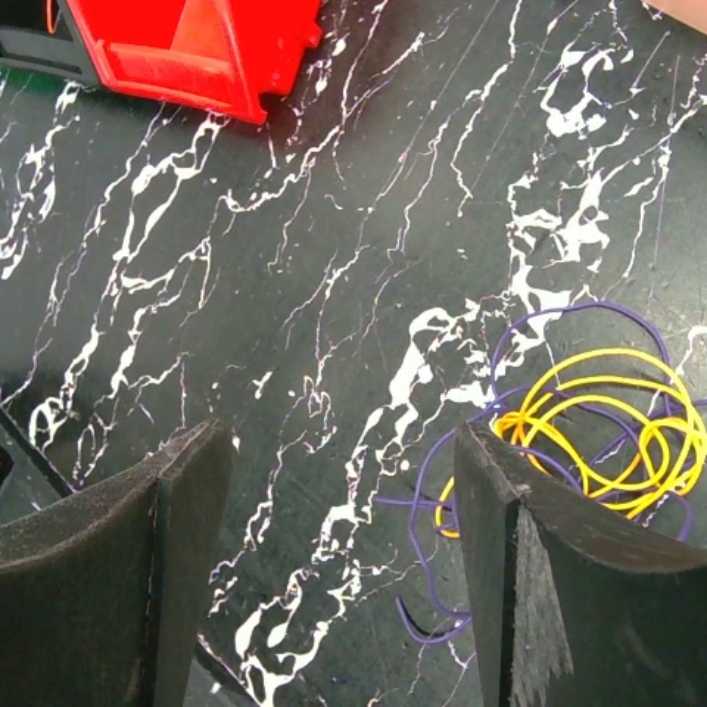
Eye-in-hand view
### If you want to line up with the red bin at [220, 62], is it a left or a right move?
left

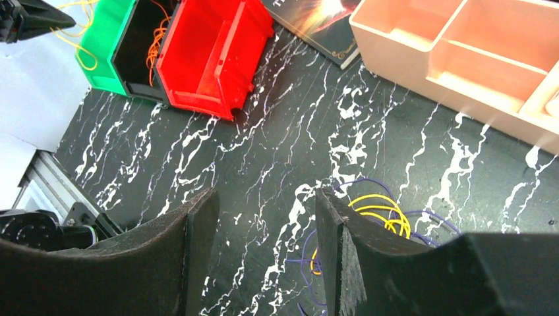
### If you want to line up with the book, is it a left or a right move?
right

